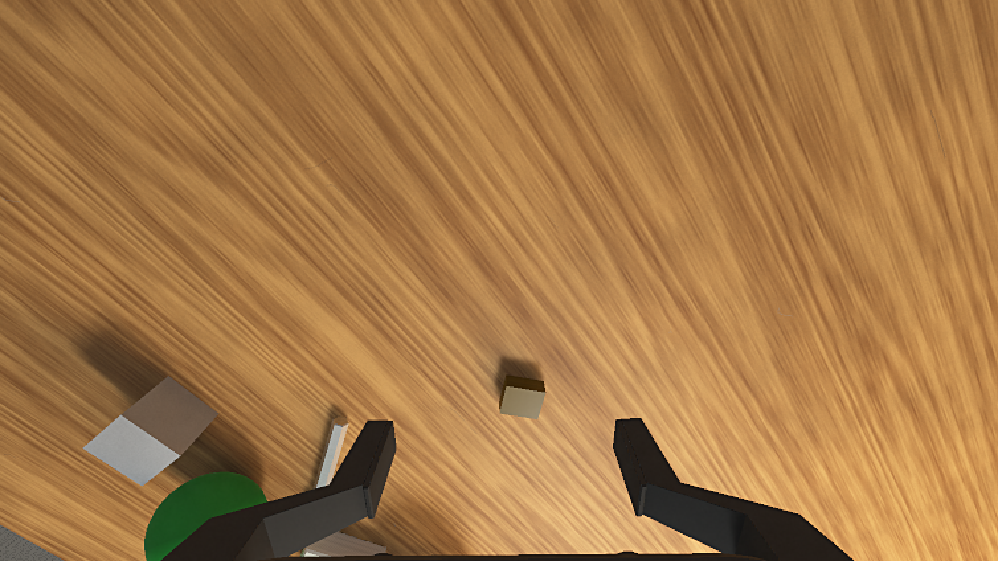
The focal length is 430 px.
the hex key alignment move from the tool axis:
Left: 98 mm, then down: 98 mm
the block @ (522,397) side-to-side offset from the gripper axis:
Right: 10 mm
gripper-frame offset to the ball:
Left: 156 mm, then down: 106 mm, then forward: 71 mm
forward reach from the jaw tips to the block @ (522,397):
101 mm
